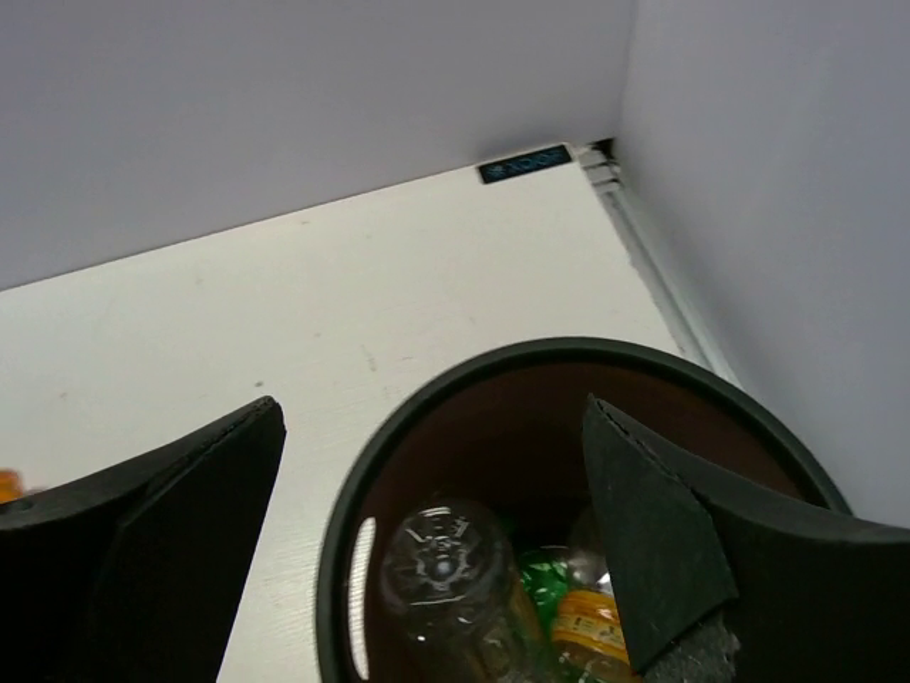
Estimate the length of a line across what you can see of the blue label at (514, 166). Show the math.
Actual size: about 10.7 cm
Edges: (481, 175), (569, 152)
Apparent size = sqrt((569 - 481)^2 + (175 - 152)^2) = 91 px
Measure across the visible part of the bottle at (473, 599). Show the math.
Actual size: about 5.4 cm
Edges: (402, 628), (519, 582)
Apparent size = sqrt((519 - 402)^2 + (628 - 582)^2) = 126 px
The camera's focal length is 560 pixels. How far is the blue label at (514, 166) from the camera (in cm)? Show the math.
Depth = focal length * actual size / apparent size = 560 * 10.7 / 91 = 65.8 cm
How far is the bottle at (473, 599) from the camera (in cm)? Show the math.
Depth = focal length * actual size / apparent size = 560 * 5.4 / 126 = 24.0 cm
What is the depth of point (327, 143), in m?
0.587
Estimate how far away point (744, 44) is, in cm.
40.4
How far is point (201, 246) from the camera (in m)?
0.640
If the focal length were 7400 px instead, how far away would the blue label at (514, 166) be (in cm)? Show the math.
Depth = focal length * actual size / apparent size = 7400 * 10.7 / 91 = 870.1 cm
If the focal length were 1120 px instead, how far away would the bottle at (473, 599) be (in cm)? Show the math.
Depth = focal length * actual size / apparent size = 1120 * 5.4 / 126 = 48.0 cm
